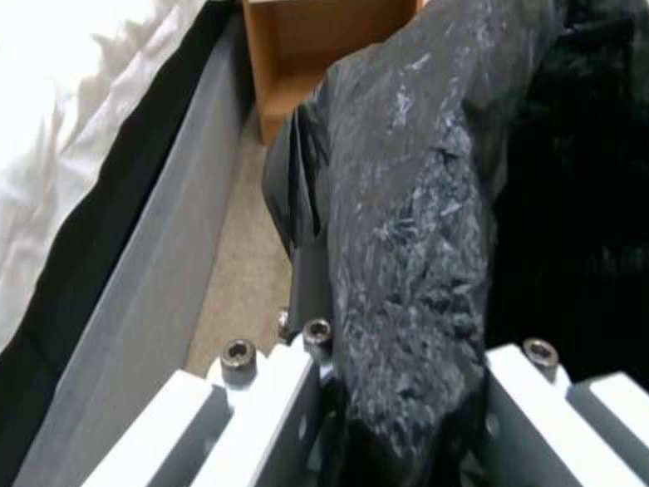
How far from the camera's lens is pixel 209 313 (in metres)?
0.739

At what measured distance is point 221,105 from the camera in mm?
904

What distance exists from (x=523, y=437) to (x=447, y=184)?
40 millimetres

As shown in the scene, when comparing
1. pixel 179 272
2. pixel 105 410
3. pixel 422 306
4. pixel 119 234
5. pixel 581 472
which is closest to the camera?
pixel 581 472

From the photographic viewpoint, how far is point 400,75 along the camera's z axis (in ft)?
0.352

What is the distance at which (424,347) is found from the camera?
3.16 inches

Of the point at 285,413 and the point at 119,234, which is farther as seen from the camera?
the point at 119,234

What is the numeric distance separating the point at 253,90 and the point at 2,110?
947 millimetres

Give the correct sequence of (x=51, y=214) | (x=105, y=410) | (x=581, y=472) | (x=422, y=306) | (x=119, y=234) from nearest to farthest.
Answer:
(x=581, y=472), (x=422, y=306), (x=51, y=214), (x=105, y=410), (x=119, y=234)

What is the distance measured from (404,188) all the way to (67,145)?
1.271 ft

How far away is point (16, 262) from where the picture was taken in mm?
304

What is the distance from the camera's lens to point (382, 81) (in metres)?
0.111

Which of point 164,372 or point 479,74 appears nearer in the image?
point 479,74

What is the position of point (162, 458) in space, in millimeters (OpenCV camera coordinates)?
(-28, 28, 69)

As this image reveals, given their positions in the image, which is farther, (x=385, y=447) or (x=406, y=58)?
(x=406, y=58)

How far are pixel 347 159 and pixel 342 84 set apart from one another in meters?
0.033

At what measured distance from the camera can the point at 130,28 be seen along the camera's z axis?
47.5 cm

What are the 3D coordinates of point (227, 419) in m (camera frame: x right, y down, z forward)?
(-0.021, 0.029, 0.088)

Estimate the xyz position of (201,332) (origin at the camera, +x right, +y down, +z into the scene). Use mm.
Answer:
(-217, 117, 714)

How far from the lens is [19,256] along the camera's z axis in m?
0.309

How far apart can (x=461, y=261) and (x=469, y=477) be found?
3.3 cm

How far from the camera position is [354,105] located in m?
0.117

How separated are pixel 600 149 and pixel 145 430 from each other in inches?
8.01
